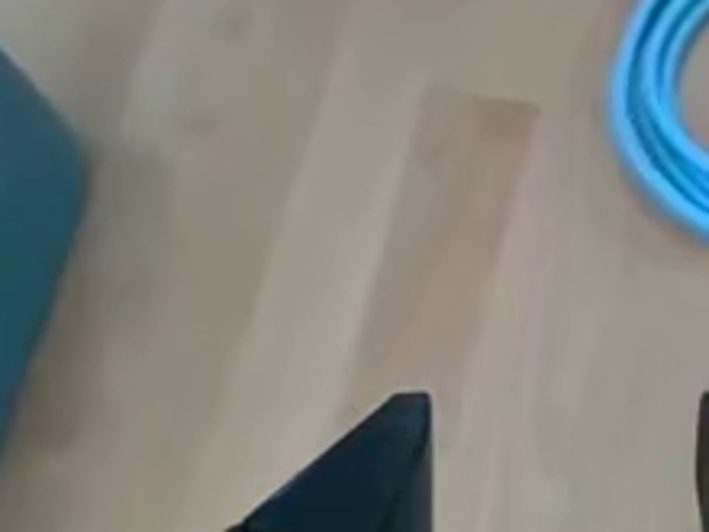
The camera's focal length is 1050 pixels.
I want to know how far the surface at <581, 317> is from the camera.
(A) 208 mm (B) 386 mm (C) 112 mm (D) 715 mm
(B)
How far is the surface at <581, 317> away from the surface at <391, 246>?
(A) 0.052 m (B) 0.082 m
(B)
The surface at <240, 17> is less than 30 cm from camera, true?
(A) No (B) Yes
(A)
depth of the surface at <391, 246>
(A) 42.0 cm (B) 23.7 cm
(A)
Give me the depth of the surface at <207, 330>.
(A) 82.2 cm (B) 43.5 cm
(B)
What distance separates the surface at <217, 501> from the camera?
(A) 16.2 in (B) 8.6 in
(A)
